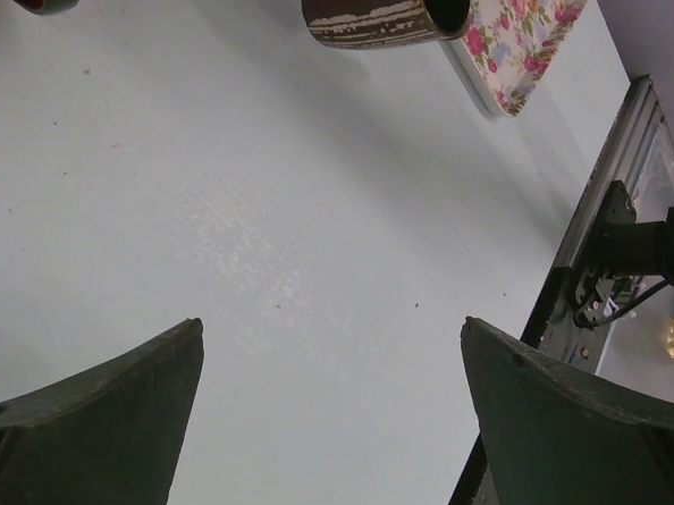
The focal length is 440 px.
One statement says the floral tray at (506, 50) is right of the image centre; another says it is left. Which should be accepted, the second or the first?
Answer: the first
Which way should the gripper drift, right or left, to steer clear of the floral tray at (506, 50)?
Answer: left
